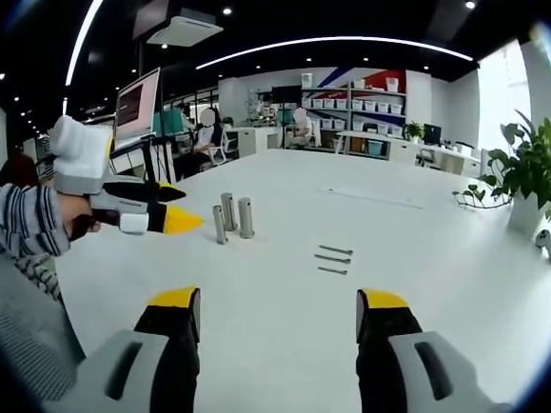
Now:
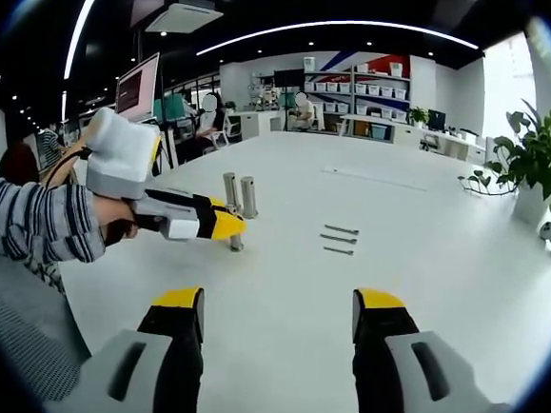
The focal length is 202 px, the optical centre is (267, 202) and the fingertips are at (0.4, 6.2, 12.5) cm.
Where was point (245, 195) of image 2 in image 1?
[241, 215]
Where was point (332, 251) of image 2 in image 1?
[327, 271]
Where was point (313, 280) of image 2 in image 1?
[308, 298]
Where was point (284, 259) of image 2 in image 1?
[279, 278]
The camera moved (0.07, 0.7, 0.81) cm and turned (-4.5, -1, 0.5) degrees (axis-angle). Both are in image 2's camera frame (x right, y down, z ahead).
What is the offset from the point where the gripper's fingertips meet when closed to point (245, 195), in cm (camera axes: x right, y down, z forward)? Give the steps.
In image 1: (241, 215)
Lens distortion: small
Without the rotation = (241, 215) rotated by (4.5, 1, -0.5) degrees = (245, 199)
Parallax in y = 199 - 195 = 4 px, too small to triangulate
Depth ≈ 30.7 cm
Right of the camera = (x - centre x) × depth / focal length = (245 - 267) × 30.7 / 202 = -3.3 cm
Down from the camera = (y - centre y) × depth / focal length = (195 - 202) × 30.7 / 202 = -1.1 cm
From the fingertips = (right, down, depth) - fingertips = (-3.3, -1.1, 30.7) - (0.4, 6.2, 12.5) = (-3.7, -7.3, 18.2) cm
Is that point where the fingertips would close? no
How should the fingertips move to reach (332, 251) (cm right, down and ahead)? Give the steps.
In image 1: (327, 271)
Lens distortion: small
Without the rotation = (327, 271) rotated by (4.5, 1, -0.5) degrees = (330, 253)
Parallax in x = 330 - 332 = -2 px, too small to triangulate
Depth ≈ 24.2 cm
Right of the camera ≈ 8.4 cm
Down from the camera ≈ 6.3 cm
From the fingertips = (right, down, depth) - fingertips = (8.4, 6.3, 24.2) - (0.4, 6.2, 12.5) = (8.0, 0.1, 11.7) cm
Is that point where the fingertips would close? no
